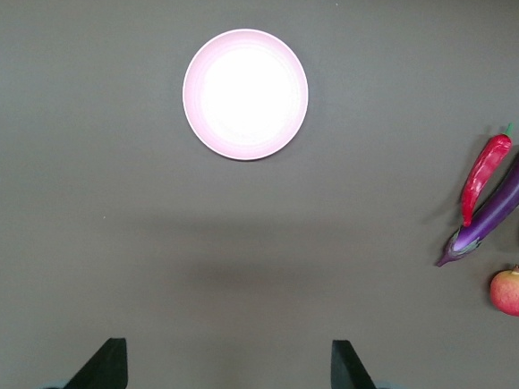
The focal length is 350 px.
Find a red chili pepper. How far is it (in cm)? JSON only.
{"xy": [482, 175], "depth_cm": 56.6}
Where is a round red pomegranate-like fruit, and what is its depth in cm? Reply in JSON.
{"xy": [513, 291], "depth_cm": 57.1}
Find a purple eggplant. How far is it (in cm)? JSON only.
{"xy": [493, 208], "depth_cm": 57.1}
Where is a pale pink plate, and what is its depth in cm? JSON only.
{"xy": [245, 94], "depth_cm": 55.5}
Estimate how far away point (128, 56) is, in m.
0.555
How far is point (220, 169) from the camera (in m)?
0.589
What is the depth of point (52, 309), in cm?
64.7
